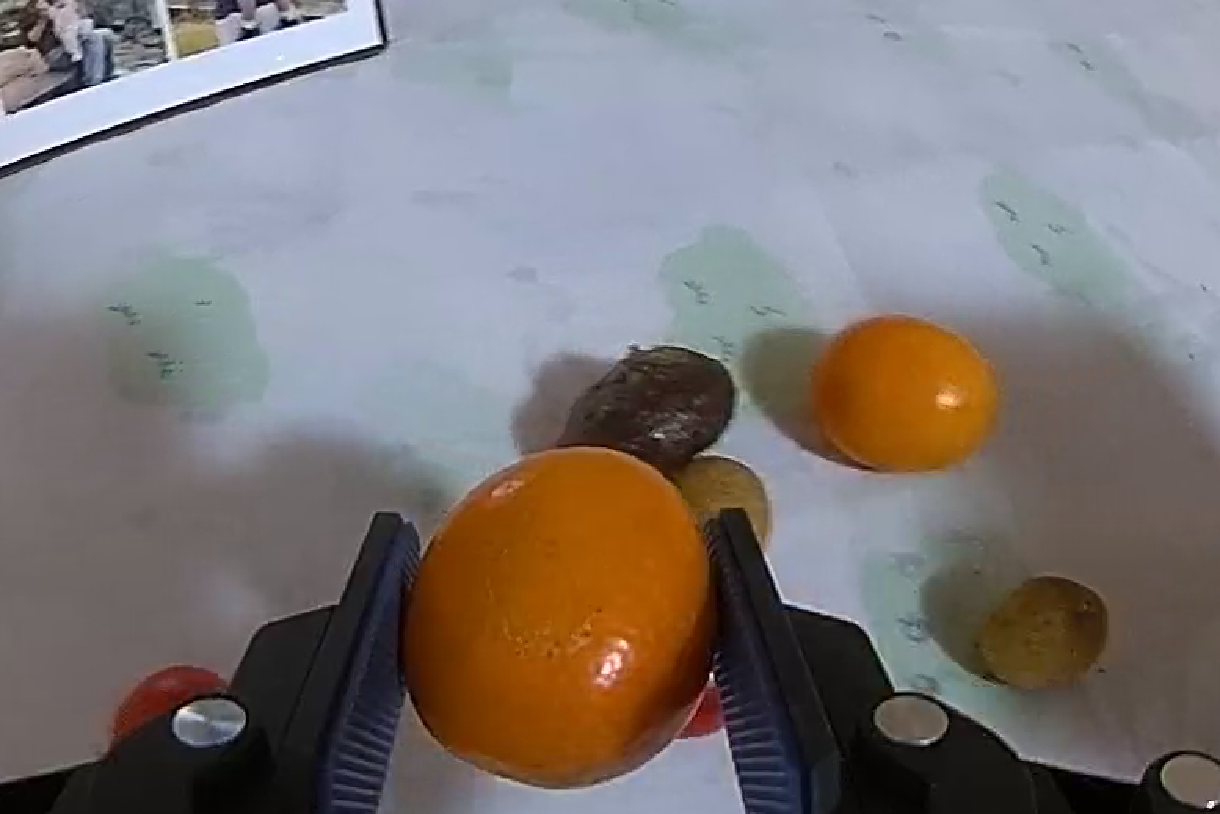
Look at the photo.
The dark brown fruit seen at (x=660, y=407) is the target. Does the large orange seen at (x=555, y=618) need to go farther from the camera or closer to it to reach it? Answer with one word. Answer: farther
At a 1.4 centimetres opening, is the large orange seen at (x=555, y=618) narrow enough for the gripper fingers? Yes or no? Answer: no
